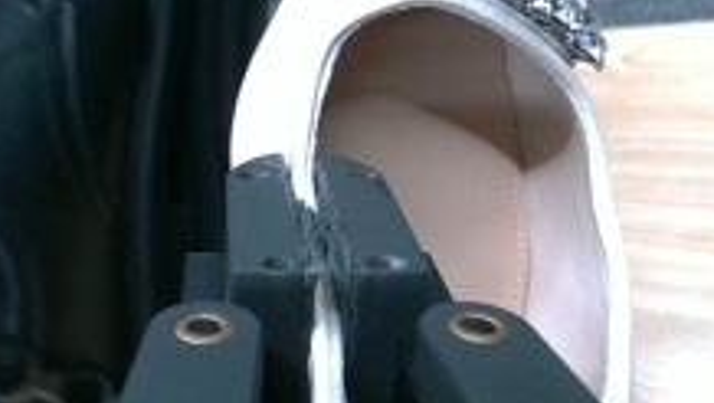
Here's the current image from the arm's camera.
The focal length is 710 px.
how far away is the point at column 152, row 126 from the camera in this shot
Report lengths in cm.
Depth: 23.3 cm.

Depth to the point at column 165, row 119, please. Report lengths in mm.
Maybe 237 mm.

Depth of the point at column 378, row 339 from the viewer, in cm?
8.3 cm from the camera.

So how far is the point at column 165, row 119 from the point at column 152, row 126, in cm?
Just about 0.6 cm.

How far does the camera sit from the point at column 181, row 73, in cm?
I'd estimate 24.0 cm.

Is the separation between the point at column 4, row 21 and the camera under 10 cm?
Nope.

